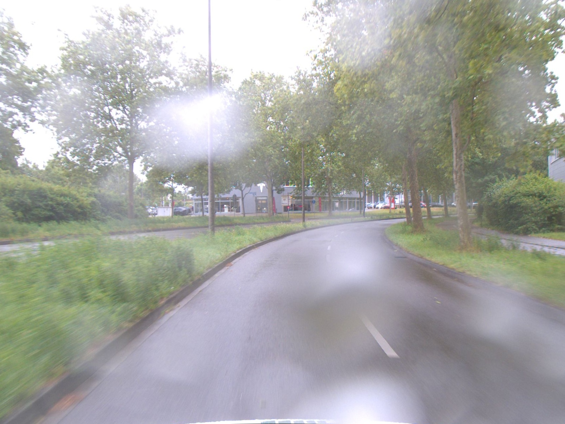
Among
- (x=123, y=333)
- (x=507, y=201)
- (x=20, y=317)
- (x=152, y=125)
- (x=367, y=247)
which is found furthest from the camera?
(x=152, y=125)

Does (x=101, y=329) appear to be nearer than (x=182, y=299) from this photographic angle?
Yes

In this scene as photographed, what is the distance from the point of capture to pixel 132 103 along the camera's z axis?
37713 millimetres

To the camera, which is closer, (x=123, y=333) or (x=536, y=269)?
(x=123, y=333)

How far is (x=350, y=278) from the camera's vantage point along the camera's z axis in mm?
13732

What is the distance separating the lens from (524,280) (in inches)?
452

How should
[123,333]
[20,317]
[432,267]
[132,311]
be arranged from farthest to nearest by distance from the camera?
1. [432,267]
2. [132,311]
3. [123,333]
4. [20,317]

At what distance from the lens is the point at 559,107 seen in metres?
23.0

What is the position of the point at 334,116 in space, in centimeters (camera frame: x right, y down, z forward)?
(320, -566, 3547)

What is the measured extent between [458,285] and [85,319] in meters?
9.21

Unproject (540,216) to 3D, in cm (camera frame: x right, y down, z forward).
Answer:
(1479, 23, 3291)

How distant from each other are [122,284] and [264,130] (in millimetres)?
50851

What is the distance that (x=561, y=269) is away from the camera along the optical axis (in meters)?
13.2

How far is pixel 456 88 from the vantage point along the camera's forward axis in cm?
1867

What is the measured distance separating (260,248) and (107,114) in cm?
2155

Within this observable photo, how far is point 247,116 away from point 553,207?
27152 millimetres

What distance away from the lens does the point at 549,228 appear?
32.3 meters

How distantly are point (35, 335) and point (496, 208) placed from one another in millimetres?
44912

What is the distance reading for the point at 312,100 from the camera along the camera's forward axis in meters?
33.5

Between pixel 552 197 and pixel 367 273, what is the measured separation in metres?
23.4

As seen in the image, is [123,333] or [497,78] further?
[497,78]

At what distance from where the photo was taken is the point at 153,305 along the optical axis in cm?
807

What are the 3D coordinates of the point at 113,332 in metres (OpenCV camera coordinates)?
(-1.88, 1.28, 6.34)
